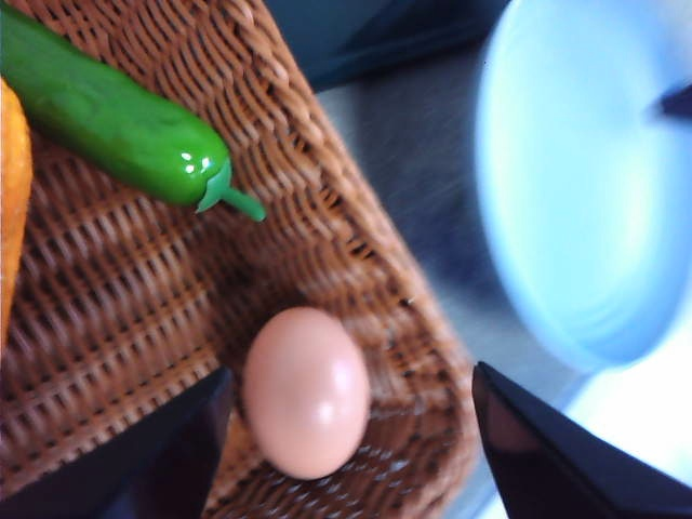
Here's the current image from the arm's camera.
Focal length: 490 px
Give me the depth of the green pepper located at <109, 115>. Use cm. Round it. Return JSON. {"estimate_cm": 16}
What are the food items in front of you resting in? They are resting in a brown woven basket.
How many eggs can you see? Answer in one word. One
Please tell me the depth of point <47, 388> as seen from the camera. Use cm. Round it. Return JSON. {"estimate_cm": 16}
The woven brown basket located at <325, 205> closer than 30 cm to the lens? Return JSON. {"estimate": true}
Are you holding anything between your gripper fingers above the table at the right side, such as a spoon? No, there is no spoon held in my gripper.
